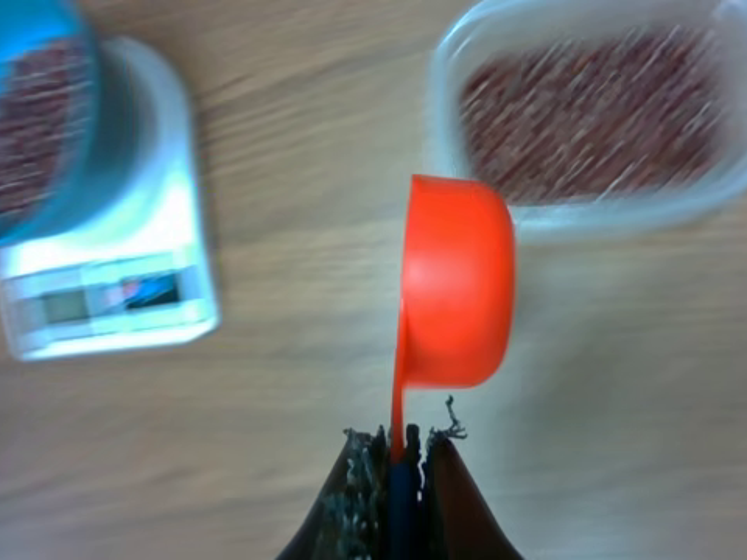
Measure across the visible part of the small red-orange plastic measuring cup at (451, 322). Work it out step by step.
Actual span ≈ 2.6 cm
Edge pixels: (398, 318), (510, 327)
Span in pixels = √((510 - 398)² + (327 - 318)²) = 112 px
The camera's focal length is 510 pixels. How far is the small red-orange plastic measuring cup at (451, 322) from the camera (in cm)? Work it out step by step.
Depth = focal length × actual span / span in pixels = 510 × 2.6 / 112 = 11.8 cm
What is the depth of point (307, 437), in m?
0.347
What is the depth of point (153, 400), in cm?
37.4
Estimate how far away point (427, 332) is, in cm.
11.0
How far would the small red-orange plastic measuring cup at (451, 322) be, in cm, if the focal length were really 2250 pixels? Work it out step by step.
Depth = focal length × actual span / span in pixels = 2250 × 2.6 / 112 = 52.2 cm
